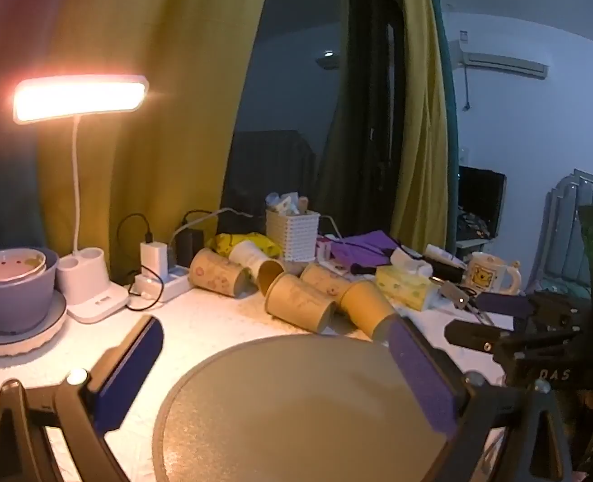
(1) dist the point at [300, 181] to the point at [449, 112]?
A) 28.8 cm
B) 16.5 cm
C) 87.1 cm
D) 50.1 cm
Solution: C
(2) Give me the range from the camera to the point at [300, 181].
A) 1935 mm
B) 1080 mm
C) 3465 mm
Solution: B
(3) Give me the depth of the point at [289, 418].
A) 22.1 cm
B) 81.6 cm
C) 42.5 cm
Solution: A
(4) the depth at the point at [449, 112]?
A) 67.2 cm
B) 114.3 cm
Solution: B
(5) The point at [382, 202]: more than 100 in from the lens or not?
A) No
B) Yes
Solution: A
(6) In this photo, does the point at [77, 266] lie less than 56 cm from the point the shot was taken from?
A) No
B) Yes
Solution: B
